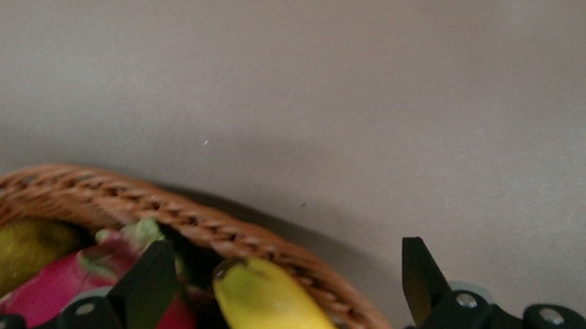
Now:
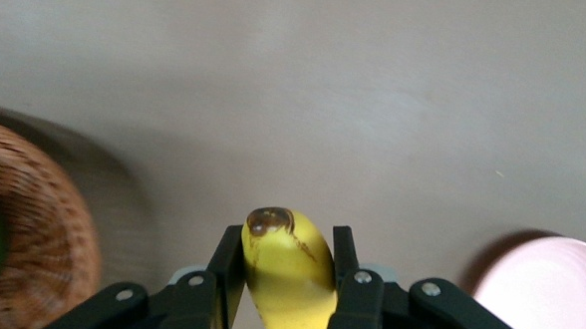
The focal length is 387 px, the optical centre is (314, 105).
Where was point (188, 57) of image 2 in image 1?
[513, 142]
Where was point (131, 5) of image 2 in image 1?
[430, 72]
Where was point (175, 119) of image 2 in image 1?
[498, 234]
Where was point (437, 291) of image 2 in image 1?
on the gripper
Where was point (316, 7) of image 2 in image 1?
out of view
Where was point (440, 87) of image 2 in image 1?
out of view
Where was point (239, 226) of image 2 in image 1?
on the gripper
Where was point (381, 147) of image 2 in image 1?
out of view
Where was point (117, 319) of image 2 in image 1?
on the gripper
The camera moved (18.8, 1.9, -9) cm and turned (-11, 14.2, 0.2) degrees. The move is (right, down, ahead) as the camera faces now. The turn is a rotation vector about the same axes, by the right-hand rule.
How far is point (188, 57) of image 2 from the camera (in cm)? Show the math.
In image 1: (513, 142)
Lens distortion: small
Corrected for the turn = (513, 142) rotated by (11, -14.2, -0.2) degrees = (403, 67)
Disparity in x = 403 - 188 = 215 px
Pixels from centre = 403 - 314 = 89 px
Depth = (focal length * move right - pixels from centre * move ahead) / disparity = (387 * 18.8 - 89 * (-9)) / 215 = (7275.6 - (-801)) / 215 = 8076.6 / 215 = 37.6 cm
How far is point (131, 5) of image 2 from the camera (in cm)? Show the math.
In image 1: (430, 72)
Lens distortion: small
Corrected for the turn = (430, 72) rotated by (11, -14.2, -0.2) degrees = (333, -3)
Disparity in x = 333 - 131 = 202 px
Pixels from centre = 333 - 314 = 19 px
Depth = (focal length * move right - pixels from centre * move ahead) / disparity = (387 * 18.8 - 19 * (-9)) / 202 = (7275.6 - (-171)) / 202 = 7446.6 / 202 = 36.9 cm
